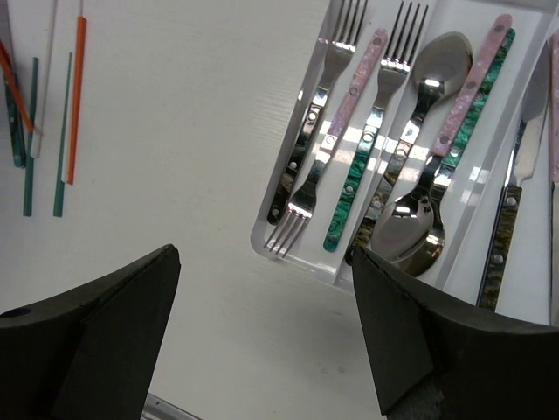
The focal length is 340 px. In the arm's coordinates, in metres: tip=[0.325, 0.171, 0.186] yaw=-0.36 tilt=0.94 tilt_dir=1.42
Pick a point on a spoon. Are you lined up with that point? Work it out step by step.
Spoon: pixel (443, 63)
Going straight down, the gripper lands at: (323, 238)
Gap right in the picture ≈ 0.100 m
Gap up in the picture ≈ 0.144 m
Picture right, in the arm's axes = (cos(yaw), sin(yaw)) = (cos(-0.36), sin(-0.36)) = (0.936, -0.352)
Picture up, in the arm's axes = (-sin(yaw), cos(yaw)) = (0.352, 0.936)
Move = gap right · picture right + gap up · picture up = 0.100 · (0.936, -0.352) + 0.144 · (0.352, 0.936) = (0.144, 0.100) m
Target = tip + move = (0.325, 0.171) + (0.144, 0.100) = (0.469, 0.271) m
Distance to move = √(0.144² + 0.100²) = 0.175 m
Lined up (within 0.02 m)? 0.175 ≥ 0.02, so no
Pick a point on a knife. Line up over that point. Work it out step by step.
Knife: pixel (525, 153)
Going straight down, the gripper lands at: (323, 238)
Gap right in the picture ≈ 0.161 m
Gap up in the picture ≈ 0.070 m
Picture right, in the arm's axes = (cos(yaw), sin(yaw)) = (cos(-0.36), sin(-0.36)) = (0.936, -0.352)
Picture up, in the arm's axes = (-sin(yaw), cos(yaw)) = (0.352, 0.936)
Move = gap right · picture right + gap up · picture up = 0.161 · (0.936, -0.352) + 0.070 · (0.352, 0.936) = (0.175, 0.009) m
Target = tip + move = (0.325, 0.171) + (0.175, 0.009) = (0.500, 0.180) m
Distance to move = √(0.175² + 0.009²) = 0.175 m
Lined up already (within 0.02 m)? 0.175 ≥ 0.02, so no
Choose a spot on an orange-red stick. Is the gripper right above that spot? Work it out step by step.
Orange-red stick: pixel (82, 22)
Going straight down, the gripper lands at: (323, 238)
Gap right in the picture ≈ -0.271 m
Gap up in the picture ≈ 0.238 m
Picture right, in the arm's axes = (cos(yaw), sin(yaw)) = (cos(-0.36), sin(-0.36)) = (0.936, -0.352)
Picture up, in the arm's axes = (-sin(yaw), cos(yaw)) = (0.352, 0.936)
Move = gap right · picture right + gap up · picture up = -0.271 · (0.936, -0.352) + 0.238 · (0.352, 0.936) = (-0.170, 0.318) m
Target = tip + move = (0.325, 0.171) + (-0.170, 0.318) = (0.155, 0.489) m
Distance to move = √((-0.170)² + 0.318²) = 0.361 m
Lined up (within 0.02 m)? 0.361 ≥ 0.02, so no
